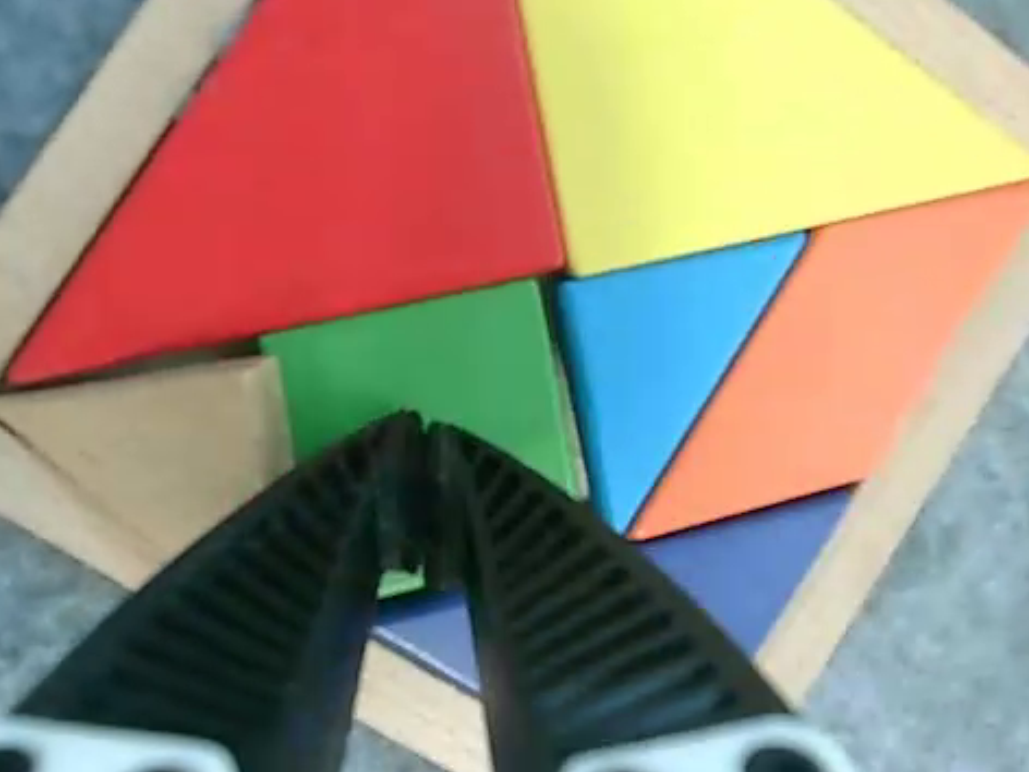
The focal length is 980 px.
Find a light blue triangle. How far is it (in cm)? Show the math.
Position in the image: (670, 358)
Endpoints: (558, 286), (715, 385)
Span in the image = sqrt((715 - 558)^2 + (385 - 286)^2) = 186 px
Real span: about 2.4 cm
Distance from the camera = focal length * real span / span in the image = 980 * 2.4 / 186 = 12.6 cm
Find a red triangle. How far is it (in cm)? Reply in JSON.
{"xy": [356, 153], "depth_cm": 11.9}
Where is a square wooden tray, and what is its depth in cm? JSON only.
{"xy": [94, 153], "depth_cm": 11.6}
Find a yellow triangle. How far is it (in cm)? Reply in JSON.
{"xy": [703, 64], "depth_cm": 12.6}
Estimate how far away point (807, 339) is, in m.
0.13
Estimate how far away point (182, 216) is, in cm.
11.6
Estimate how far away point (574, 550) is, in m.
0.10
